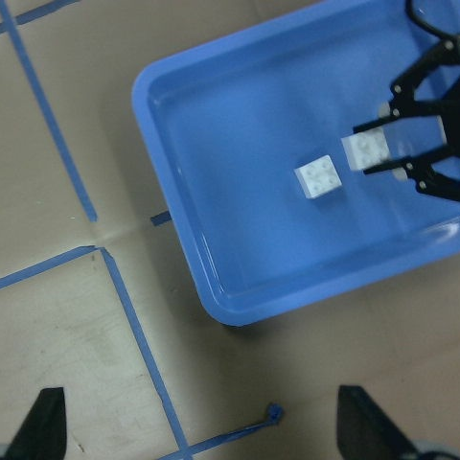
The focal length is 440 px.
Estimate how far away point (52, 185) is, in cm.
47.0
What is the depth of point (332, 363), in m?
0.476
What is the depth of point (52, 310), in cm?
47.5
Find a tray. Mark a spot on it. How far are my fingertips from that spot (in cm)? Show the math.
Where the fingertips would meet: pixel (203, 390), depth ~ 16.0 cm
Tray: pixel (240, 109), depth ~ 46.3 cm
Forward = object depth - fingertip depth = 46.3 - 16.0 = 30.3 cm
Right of the fingertips ~ 6.0 cm
Down from the fingertips ~ -18.3 cm
Total distance = sqrt(forward**2 + right**2 + down**2) = sqrt(30.3**2 + 6.0**2 + (-18.3)**2) = 35.9 cm
